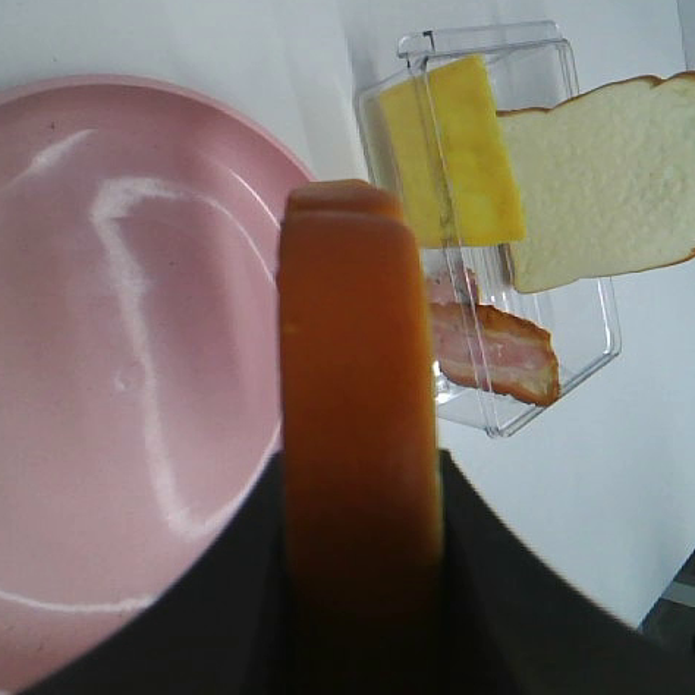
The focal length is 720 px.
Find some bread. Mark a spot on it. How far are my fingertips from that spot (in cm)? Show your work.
Where the fingertips would meet: at (353, 501), depth ≈ 12.1 cm
Bread: at (638, 170), depth ≈ 39.0 cm
Ahead = object depth − fingertip depth = 39.0 − 12.1 = 26.9 cm
Right of the fingertips ≈ 15.3 cm
Down from the fingertips ≈ -10.7 cm
Distance = √(ahead² + right² + down²) = √(26.9² + 15.3² + (-10.7)²) = 32.7 cm
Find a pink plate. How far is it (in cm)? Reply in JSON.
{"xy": [84, 225], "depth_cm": 26.1}
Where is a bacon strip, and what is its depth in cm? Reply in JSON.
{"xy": [518, 346], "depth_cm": 32.9}
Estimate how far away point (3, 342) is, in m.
0.242
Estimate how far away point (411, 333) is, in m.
0.084
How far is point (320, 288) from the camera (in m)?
0.085
